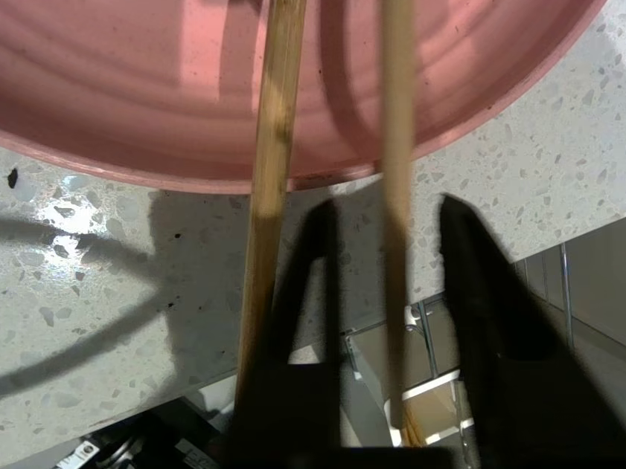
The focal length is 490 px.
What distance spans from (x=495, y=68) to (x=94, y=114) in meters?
0.096

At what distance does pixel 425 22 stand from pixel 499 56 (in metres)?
0.021

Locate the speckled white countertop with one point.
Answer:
[8, 277]

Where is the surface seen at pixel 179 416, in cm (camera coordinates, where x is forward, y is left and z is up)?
(83.6, 22.7, -31.0)

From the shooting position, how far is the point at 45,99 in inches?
4.22

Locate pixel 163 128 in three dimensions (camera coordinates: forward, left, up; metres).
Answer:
(0.115, 0.034, 0.024)

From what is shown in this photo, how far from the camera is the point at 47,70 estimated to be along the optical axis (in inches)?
4.28

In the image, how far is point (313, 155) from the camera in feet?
0.386

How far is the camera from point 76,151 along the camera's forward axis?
0.100m

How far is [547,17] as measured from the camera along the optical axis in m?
0.117

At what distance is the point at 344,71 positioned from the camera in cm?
12.4

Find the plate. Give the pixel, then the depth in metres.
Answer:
[187,70], 0.117 metres

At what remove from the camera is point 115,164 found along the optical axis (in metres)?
0.101

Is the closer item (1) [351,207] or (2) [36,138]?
(2) [36,138]

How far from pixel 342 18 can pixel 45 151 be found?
2.93 inches

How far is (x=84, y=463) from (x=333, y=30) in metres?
0.942

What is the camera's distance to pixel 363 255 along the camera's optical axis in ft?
0.472
